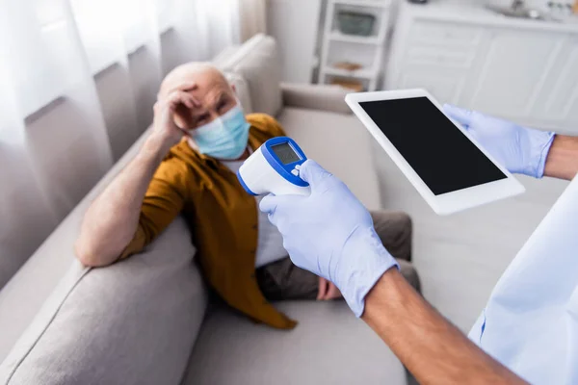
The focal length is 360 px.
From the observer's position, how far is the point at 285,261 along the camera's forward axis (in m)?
1.18

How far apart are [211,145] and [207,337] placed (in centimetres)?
54

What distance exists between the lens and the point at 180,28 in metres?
1.72

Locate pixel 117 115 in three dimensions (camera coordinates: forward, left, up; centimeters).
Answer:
(130, 61, 28)

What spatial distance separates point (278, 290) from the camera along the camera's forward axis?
1.14m

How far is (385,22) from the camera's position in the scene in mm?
2832

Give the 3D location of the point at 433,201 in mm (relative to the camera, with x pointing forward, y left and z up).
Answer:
(571, -227, -14)

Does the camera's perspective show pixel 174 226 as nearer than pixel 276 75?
Yes

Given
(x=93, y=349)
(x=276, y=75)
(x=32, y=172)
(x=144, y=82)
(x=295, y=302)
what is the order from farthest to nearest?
(x=276, y=75) > (x=144, y=82) > (x=295, y=302) > (x=32, y=172) > (x=93, y=349)

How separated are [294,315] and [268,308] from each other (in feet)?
0.31

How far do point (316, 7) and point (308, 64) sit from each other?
442mm

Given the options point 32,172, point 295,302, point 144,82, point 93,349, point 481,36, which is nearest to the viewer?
point 93,349

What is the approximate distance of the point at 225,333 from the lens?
104 centimetres

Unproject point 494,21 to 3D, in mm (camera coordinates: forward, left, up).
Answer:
(2598, -1464, 1217)

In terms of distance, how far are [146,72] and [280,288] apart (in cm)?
102

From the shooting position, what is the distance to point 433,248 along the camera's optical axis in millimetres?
1834

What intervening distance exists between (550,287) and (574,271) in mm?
43

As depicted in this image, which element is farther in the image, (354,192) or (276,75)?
(276,75)

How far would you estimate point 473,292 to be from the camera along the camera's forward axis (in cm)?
162

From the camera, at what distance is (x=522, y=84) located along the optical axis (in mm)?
2865

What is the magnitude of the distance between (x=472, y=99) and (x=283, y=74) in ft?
5.20

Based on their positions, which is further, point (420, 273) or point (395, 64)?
point (395, 64)

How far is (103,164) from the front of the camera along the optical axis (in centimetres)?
116
